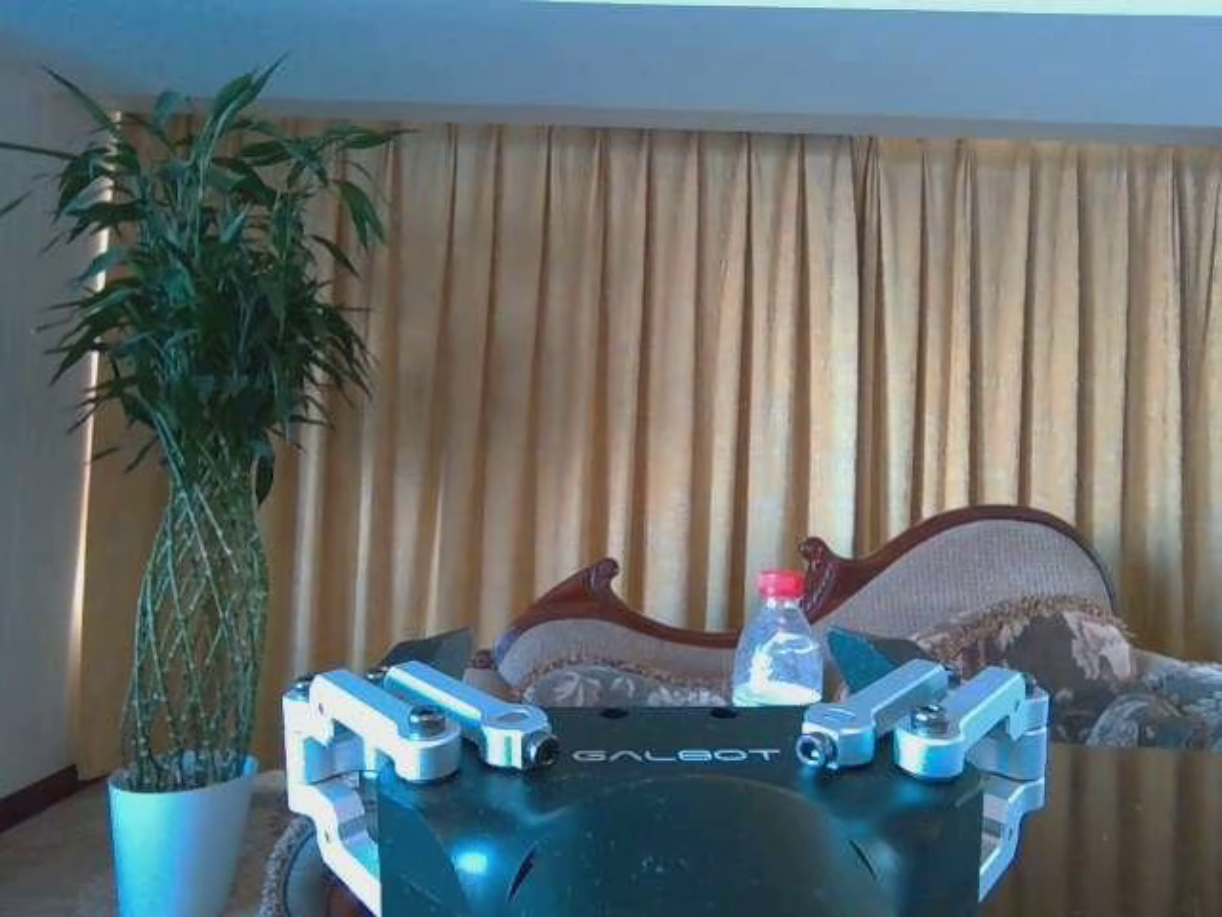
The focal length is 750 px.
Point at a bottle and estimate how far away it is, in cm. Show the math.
Pixel: (778, 644)
Edge pixels: (741, 638), (816, 638)
Apparent size = 816 - 741 = 75 px
Real size ≈ 5.5 cm
Distance from the camera = focal length × real size / apparent size = 750 × 5.5 / 75 = 55.0 cm
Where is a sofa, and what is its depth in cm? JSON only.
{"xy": [898, 619], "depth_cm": 193.2}
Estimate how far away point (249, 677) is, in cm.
193.2
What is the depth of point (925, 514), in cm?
259.8
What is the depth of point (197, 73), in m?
2.25
